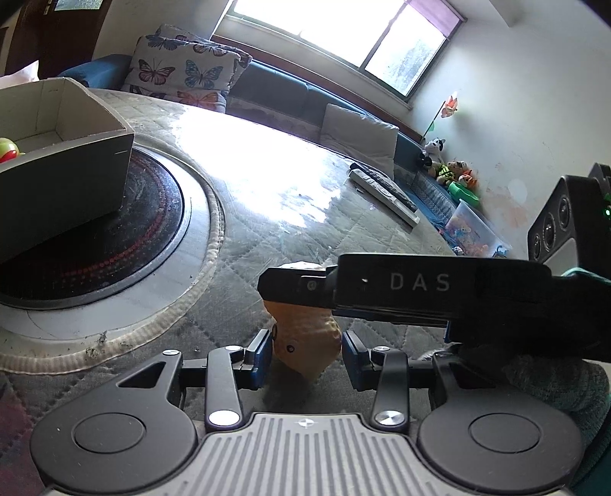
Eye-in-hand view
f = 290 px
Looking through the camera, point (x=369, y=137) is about 66.3 inches away.
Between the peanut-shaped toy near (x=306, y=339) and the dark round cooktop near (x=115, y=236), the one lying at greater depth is the dark round cooktop.
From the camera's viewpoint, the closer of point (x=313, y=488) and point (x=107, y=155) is point (x=313, y=488).
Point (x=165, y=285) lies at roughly 6.6 inches from the camera.
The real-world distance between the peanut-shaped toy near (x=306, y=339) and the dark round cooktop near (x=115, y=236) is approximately 6.1 inches.
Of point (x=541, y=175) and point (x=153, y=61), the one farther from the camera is point (x=541, y=175).
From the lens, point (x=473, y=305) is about 3.0 inches away.
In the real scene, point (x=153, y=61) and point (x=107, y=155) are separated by 55.4 inches, point to point.
